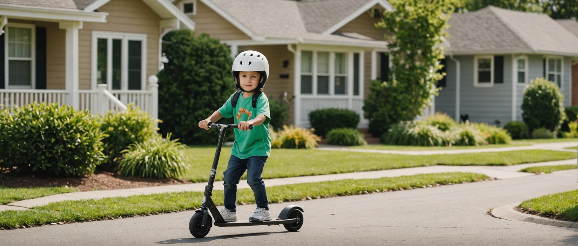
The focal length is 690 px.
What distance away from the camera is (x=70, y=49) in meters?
16.2

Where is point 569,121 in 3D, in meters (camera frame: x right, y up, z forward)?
(12.05, 0.05, 29.70)

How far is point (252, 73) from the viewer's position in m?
7.03

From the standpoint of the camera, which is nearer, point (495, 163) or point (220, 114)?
point (220, 114)

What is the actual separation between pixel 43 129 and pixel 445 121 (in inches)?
608

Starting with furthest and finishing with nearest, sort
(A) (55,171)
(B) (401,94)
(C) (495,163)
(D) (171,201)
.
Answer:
(B) (401,94)
(C) (495,163)
(A) (55,171)
(D) (171,201)

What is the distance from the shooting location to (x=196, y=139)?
787 inches

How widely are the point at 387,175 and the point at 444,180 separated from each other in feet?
4.01

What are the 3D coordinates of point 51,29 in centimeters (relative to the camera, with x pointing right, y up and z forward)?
(-592, 234, 1727)

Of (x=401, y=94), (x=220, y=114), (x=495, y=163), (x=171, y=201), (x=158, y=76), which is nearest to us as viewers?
(x=220, y=114)

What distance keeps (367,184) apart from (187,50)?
9.70m

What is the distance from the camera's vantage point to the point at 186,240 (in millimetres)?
6770

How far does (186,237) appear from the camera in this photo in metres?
7.00

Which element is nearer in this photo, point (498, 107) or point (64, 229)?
point (64, 229)

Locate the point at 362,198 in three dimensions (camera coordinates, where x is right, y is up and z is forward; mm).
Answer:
(1110, -1137, 10430)

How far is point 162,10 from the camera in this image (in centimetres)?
1867

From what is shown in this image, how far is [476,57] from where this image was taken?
30219 mm

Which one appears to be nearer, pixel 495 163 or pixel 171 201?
pixel 171 201

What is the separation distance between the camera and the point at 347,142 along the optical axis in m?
21.3

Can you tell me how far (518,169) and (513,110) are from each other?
1478 cm

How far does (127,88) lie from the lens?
18.5 meters

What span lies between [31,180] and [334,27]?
50.5ft

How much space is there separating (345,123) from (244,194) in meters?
13.0
